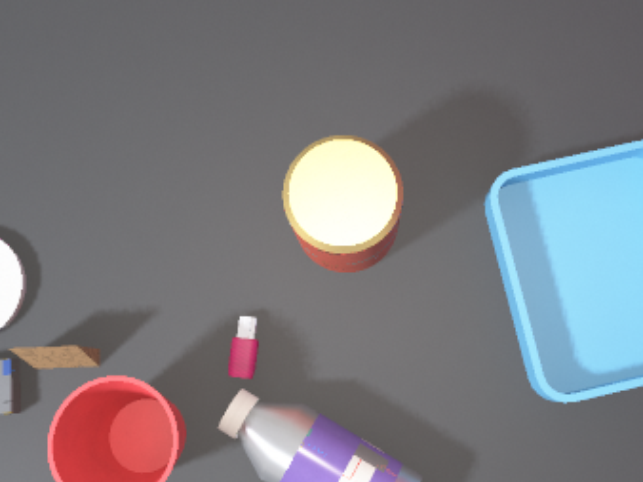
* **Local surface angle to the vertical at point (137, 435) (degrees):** 90
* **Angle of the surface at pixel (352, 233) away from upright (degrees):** 89
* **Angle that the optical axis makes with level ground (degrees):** 81
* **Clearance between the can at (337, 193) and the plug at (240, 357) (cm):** 6
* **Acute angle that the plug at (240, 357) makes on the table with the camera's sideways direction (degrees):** 83
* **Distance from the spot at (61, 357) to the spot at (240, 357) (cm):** 12
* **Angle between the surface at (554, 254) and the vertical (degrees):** 90
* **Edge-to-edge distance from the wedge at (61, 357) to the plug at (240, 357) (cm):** 9
